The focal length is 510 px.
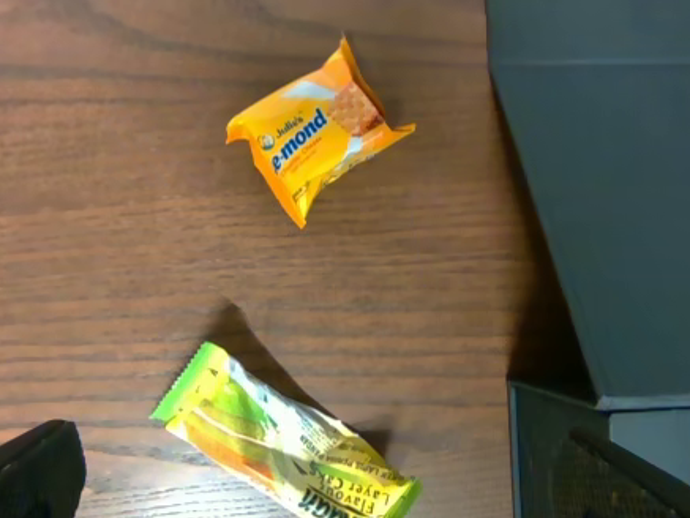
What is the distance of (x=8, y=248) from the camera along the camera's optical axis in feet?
0.805

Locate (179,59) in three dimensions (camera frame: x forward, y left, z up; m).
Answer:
(0.263, 0.086, 0.104)

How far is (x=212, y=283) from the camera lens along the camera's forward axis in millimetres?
254

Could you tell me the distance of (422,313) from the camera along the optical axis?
0.863 feet

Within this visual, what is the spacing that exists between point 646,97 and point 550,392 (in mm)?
161

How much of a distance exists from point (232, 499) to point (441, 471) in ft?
0.342

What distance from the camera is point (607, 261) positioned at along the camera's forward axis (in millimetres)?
213

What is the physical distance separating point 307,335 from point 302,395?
0.030 meters

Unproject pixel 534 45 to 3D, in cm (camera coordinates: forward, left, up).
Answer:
(28.1, -10.1, 11.4)

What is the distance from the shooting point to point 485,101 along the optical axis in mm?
277

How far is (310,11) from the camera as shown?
27.2cm

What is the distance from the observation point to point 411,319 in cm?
26.2

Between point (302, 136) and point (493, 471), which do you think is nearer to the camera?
point (302, 136)

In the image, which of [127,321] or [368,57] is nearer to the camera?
[127,321]

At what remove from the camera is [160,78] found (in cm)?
26.1

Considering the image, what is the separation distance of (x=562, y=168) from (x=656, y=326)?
8.0 cm

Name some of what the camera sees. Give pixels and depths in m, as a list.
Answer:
- orange packet (318,130): 0.238 m
- green packet (285,457): 0.229 m
- container (659,190): 0.236 m
